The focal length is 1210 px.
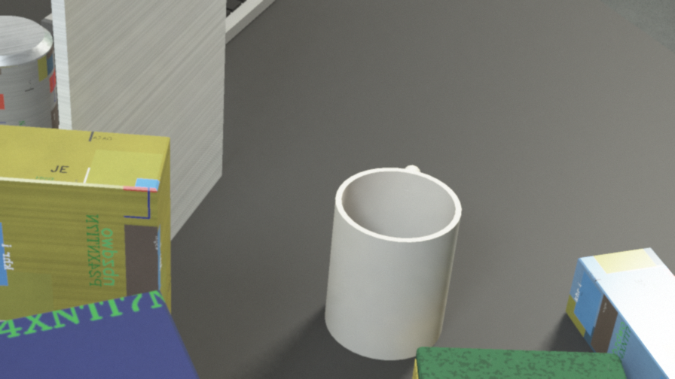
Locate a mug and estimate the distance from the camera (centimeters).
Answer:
[389, 273], 62.9 centimeters

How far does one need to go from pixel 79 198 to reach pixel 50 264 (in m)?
0.036

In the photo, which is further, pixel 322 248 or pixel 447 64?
pixel 447 64

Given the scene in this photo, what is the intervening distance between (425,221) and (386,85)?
0.250 meters

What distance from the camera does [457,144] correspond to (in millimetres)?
850

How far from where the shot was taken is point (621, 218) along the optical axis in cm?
79.2

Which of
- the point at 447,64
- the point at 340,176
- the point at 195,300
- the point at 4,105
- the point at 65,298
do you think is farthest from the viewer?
the point at 447,64

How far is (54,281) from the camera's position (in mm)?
493

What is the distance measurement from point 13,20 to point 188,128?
12.1 cm

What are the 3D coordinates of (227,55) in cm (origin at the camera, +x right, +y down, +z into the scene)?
(-8.4, -10.3, 93.0)

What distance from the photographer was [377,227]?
2.267ft

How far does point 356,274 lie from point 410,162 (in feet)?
0.668

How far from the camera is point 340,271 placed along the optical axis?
64.9 cm

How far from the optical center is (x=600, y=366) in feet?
2.068

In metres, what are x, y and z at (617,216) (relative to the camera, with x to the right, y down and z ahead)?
(0.183, 0.018, 0.793)

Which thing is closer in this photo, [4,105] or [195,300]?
[4,105]

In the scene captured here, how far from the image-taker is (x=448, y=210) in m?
0.660

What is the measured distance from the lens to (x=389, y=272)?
62.9cm
